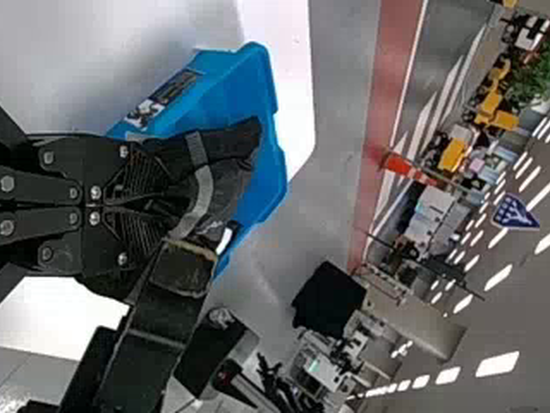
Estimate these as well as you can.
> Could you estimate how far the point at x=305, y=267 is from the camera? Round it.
4.7m
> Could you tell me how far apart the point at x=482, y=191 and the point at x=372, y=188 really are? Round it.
6.2m
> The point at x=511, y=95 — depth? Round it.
9.3m
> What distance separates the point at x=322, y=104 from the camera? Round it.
2.7m
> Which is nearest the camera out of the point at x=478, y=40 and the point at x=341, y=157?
the point at x=341, y=157
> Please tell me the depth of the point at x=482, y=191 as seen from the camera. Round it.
10.0m
